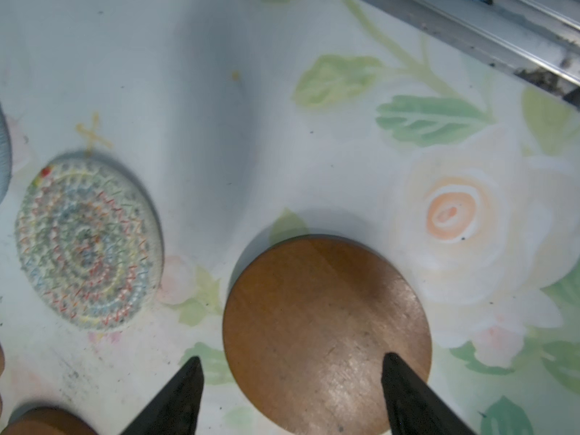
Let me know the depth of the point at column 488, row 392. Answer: 0.125 m
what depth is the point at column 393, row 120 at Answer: 0.119 m
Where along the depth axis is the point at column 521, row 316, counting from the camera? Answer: 0.118 m
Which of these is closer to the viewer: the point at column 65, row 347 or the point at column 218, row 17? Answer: the point at column 218, row 17
